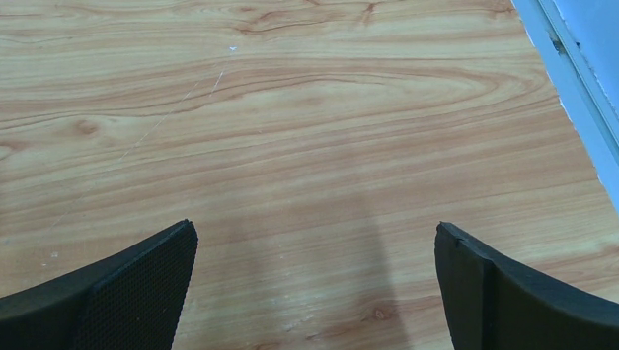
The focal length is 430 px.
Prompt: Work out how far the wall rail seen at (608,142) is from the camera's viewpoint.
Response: 270 millimeters

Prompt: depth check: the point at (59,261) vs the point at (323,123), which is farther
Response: the point at (323,123)

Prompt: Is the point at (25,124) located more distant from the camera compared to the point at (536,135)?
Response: nope

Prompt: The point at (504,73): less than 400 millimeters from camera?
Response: yep

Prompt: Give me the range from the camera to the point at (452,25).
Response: 259 millimeters

